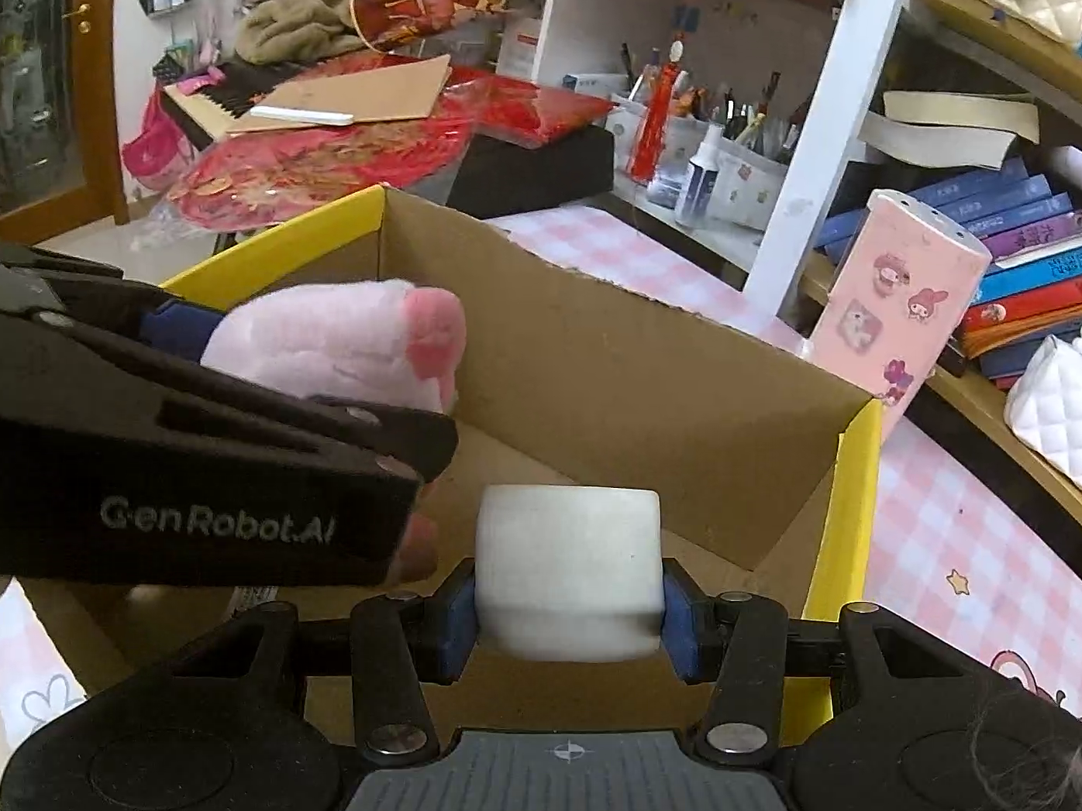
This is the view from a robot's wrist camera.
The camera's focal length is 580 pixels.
Is the white squarish block seen at (571,554) less broad than 20 mm?
Options: No | Yes
No
To get to the white squarish block seen at (571,554), must the plush move right or left in the picture?
Options: right | left
right
Going by the picture alone, is the plush up or down from the white squarish block seen at (571,554)? One word.
Options: down | up
up
